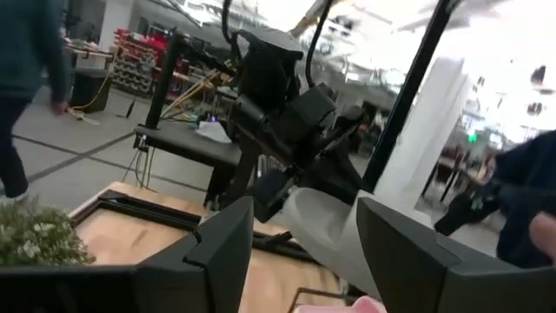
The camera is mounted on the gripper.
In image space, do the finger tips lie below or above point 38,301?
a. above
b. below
a

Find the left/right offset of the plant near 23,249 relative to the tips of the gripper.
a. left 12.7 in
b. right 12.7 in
a

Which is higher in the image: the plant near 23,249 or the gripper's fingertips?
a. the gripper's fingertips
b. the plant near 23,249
a

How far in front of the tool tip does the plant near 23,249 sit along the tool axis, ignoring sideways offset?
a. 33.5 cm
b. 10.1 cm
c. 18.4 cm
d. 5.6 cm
c

